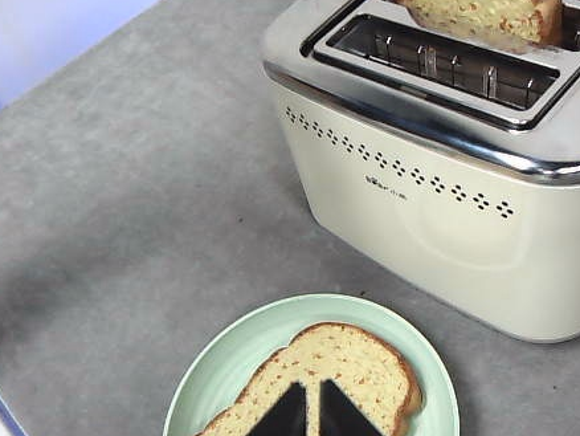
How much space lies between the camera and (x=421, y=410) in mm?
391

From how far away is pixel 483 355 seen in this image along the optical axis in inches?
16.23

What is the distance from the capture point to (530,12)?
34.4cm

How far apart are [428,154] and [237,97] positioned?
0.40m

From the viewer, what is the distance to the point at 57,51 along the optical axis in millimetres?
1369

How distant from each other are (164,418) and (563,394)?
28.3 cm

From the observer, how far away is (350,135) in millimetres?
364

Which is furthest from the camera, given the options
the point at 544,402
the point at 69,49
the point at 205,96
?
the point at 69,49

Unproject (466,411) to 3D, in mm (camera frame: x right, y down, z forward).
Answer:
(118, 130, 390)

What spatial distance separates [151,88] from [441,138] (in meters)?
0.51

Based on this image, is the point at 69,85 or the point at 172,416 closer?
the point at 172,416

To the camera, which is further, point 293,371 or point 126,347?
point 126,347

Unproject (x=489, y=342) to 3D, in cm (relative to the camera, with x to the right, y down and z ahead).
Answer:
(14.2, 8.9, 41.8)

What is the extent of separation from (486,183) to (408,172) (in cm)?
5.3

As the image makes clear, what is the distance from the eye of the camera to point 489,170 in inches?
11.78

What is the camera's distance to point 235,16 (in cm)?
80.4

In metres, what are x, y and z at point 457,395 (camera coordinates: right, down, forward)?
(0.115, 0.122, 0.399)

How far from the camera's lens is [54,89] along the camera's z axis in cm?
79.3

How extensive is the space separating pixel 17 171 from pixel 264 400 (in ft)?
1.45

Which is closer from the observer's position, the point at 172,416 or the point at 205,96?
the point at 172,416

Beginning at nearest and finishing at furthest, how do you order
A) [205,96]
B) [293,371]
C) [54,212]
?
1. [293,371]
2. [54,212]
3. [205,96]

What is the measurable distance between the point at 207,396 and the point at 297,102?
0.22 meters

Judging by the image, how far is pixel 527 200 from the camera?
29.5 centimetres
